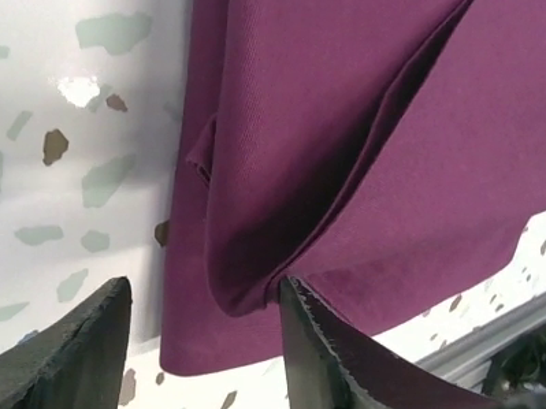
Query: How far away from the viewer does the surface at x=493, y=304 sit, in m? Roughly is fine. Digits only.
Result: 0.47
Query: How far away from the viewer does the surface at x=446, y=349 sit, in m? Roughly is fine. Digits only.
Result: 0.45
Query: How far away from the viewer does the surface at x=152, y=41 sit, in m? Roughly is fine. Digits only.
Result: 0.18
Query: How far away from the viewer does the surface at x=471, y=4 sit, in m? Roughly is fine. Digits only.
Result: 0.21
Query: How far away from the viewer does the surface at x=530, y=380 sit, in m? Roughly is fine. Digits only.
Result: 0.57
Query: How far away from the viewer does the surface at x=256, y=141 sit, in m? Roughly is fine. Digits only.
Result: 0.17
